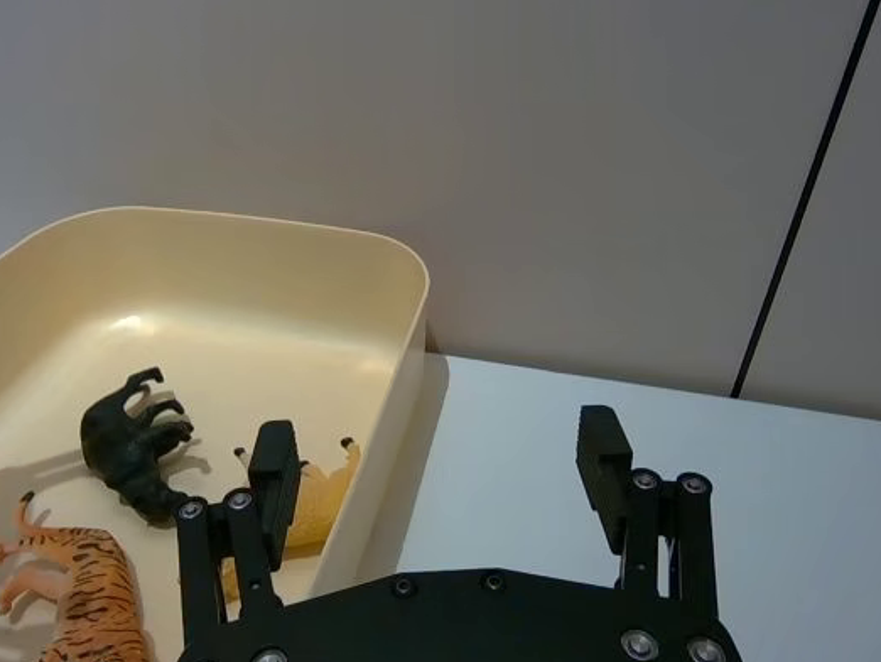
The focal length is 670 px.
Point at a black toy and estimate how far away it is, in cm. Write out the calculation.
Location: (125, 444)
Endpoints: (104, 482), (184, 421)
Span in the image = sqrt((184 - 104)^2 + (482 - 421)^2) = 101 px
Physical span ≈ 4.8 cm
Depth = focal length * physical span / span in the image = 670 * 4.8 / 101 = 31.8 cm
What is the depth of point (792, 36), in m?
0.270
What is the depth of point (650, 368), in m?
0.391
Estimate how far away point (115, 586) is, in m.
0.289
